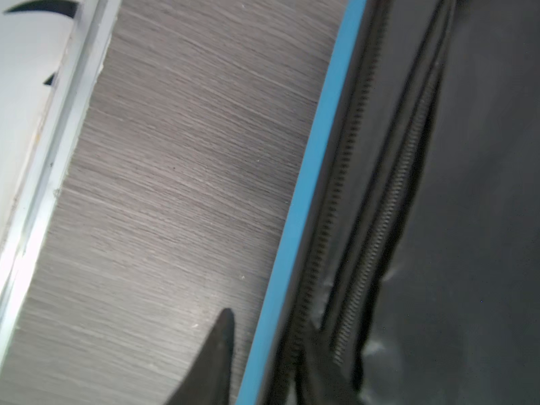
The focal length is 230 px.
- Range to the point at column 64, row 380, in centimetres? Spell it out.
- seventeen centimetres
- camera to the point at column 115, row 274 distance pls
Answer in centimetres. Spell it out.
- seventeen centimetres
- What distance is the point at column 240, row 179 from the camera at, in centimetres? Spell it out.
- seventeen centimetres
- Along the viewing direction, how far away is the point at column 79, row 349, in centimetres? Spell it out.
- seventeen centimetres
